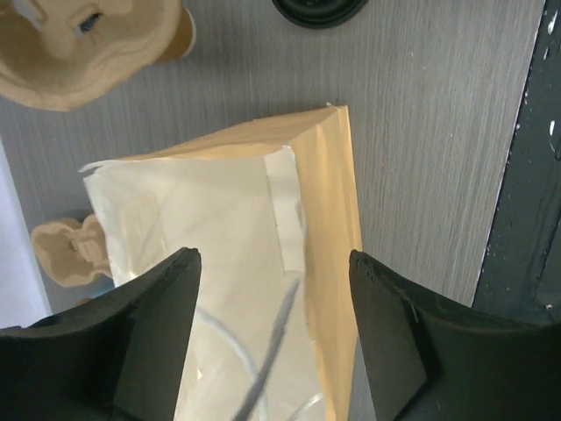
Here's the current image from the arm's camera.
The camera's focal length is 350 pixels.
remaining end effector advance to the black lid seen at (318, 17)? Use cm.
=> Around 20.5 cm
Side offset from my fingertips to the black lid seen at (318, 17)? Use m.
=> Right 0.034 m
